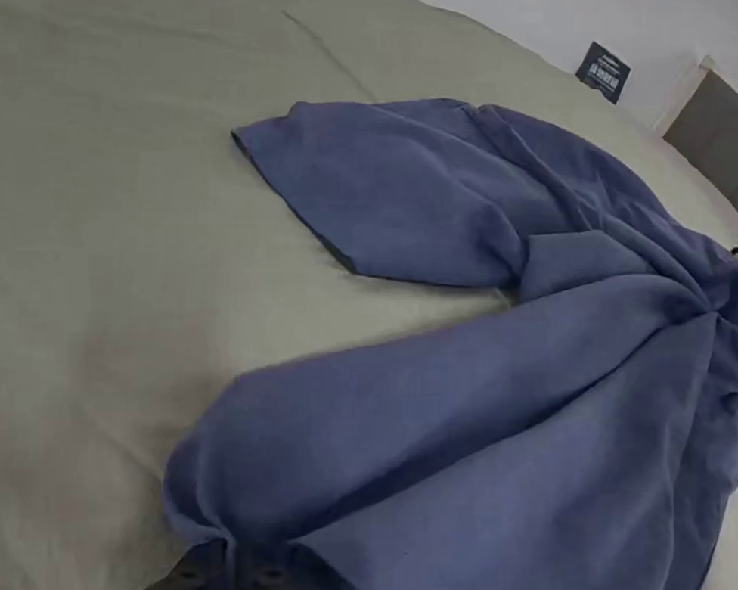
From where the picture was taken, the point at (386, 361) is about 5.9 inches away.
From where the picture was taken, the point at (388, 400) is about 5.5 inches away.
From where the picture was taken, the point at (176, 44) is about 10.5 inches away.
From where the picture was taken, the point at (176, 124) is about 7.9 inches away.
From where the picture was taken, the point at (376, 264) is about 7.3 inches away.
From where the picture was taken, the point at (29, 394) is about 3.9 inches away.
